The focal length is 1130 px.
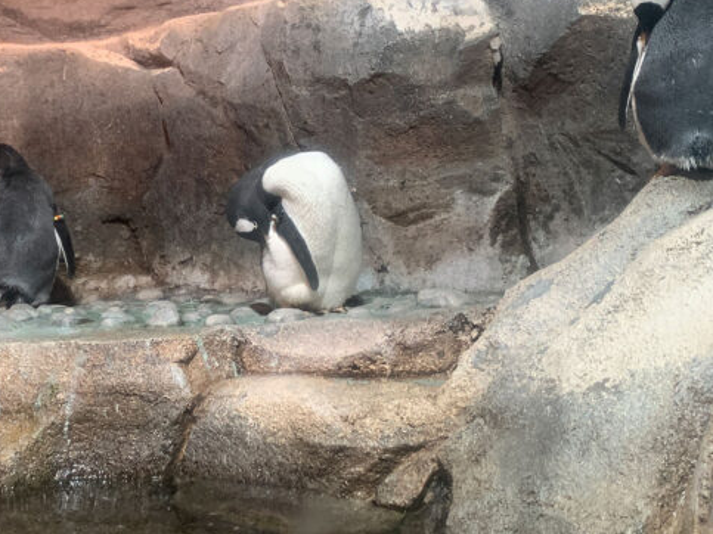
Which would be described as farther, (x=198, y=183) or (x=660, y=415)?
(x=198, y=183)

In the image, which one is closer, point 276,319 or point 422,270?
point 276,319

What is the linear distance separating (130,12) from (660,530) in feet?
18.1

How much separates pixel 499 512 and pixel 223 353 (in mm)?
1408

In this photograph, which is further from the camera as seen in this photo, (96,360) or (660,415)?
(96,360)

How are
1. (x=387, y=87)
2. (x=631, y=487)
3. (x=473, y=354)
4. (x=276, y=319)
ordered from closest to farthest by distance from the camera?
(x=631, y=487), (x=473, y=354), (x=276, y=319), (x=387, y=87)

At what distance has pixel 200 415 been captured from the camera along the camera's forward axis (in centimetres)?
410

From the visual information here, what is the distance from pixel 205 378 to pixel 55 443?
60 cm

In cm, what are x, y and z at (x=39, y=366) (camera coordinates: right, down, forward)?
(-117, 37, 410)

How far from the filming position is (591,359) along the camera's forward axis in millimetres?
3325

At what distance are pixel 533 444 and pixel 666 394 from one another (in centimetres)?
43

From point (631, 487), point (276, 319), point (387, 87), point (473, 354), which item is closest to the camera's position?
point (631, 487)

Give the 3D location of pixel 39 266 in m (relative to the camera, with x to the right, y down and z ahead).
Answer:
(-1.78, 0.00, 6.21)

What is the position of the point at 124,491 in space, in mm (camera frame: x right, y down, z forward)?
(-833, 811, 4034)

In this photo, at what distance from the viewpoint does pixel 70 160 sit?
6948 mm

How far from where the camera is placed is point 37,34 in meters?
7.52

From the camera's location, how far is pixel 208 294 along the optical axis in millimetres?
6567

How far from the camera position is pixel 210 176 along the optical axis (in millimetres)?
6741

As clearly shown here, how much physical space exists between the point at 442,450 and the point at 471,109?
102 inches

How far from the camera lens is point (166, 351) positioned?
4.20 meters

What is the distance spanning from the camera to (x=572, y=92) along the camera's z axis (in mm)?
5525

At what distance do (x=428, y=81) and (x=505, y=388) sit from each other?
2658 millimetres

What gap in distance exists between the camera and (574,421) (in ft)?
10.6
